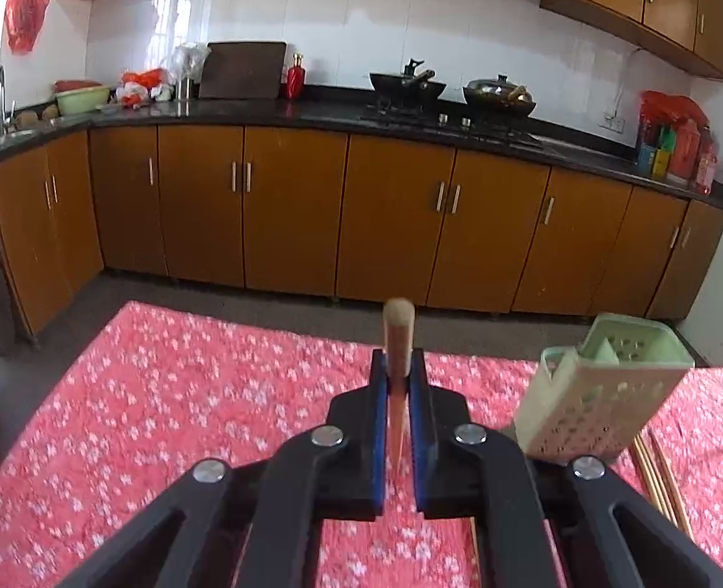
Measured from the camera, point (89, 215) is 137.7 cm away.
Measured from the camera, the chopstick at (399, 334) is 10.5 cm away.
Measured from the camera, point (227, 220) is 141.2 cm away.
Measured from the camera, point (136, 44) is 149.8 cm away.
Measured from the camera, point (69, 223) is 123.8 cm away.
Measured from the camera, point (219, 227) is 143.1 cm away.
